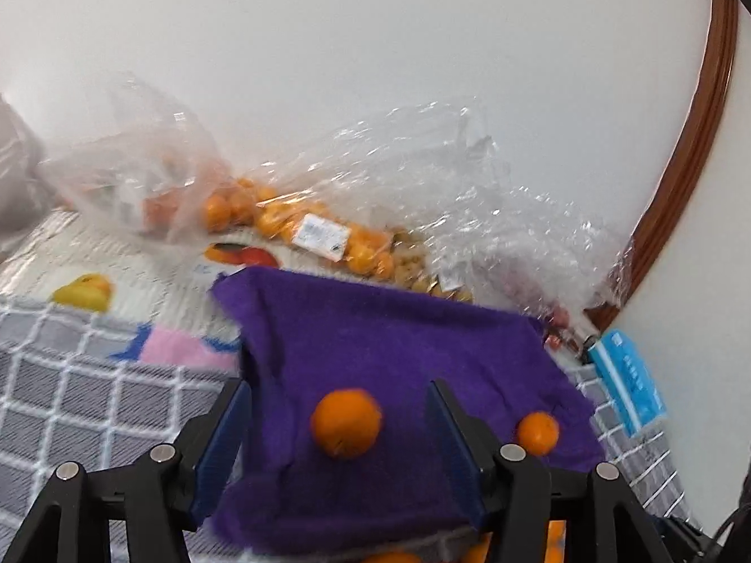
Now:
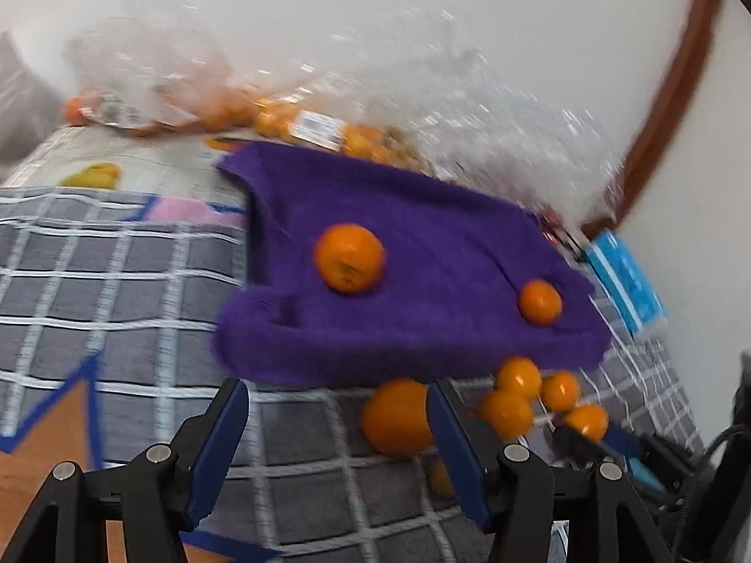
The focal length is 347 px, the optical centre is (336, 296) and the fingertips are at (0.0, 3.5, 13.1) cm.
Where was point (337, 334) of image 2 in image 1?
[331, 521]
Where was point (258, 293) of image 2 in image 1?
[253, 483]
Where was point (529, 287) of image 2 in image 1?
[527, 420]
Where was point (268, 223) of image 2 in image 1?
[263, 372]
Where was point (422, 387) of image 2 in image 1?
[412, 559]
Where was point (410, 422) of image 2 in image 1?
out of view
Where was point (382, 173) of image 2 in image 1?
[384, 298]
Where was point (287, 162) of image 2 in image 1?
[285, 290]
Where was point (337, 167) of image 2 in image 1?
[336, 294]
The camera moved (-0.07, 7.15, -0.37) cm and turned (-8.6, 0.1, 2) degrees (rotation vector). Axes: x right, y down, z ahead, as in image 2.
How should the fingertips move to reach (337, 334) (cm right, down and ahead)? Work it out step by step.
Same point in image 1: (331, 521)
Lens distortion: too large to triangulate
Depth ≈ 16.2 cm
Right of the camera = (x - centre x) * depth / focal length = (337 - 336) * 16.2 / 347 = 0.0 cm
Down from the camera = (y - centre y) * depth / focal length = (334 - 296) * 16.2 / 347 = 1.8 cm
From the fingertips = (right, down, depth) - fingertips = (0.0, 1.8, 16.2) - (0.0, 3.5, 13.1) = (0.0, -1.7, 3.1) cm
Is that point where the fingertips would close? no
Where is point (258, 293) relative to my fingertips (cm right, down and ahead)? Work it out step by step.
Same point in image 1: (253, 483)
Lens distortion: too large to triangulate
Depth ≈ 16.1 cm
Right of the camera = (x - centre x) * depth / focal length = (258 - 336) * 16.1 / 347 = -3.6 cm
Down from the camera = (y - centre y) * depth / focal length = (293 - 296) * 16.1 / 347 = -0.1 cm
From the fingertips = (right, down, depth) - fingertips = (-3.6, -0.1, 16.1) - (0.0, 3.5, 13.1) = (-3.6, -3.6, 3.0) cm
Is that point where the fingertips would close? no
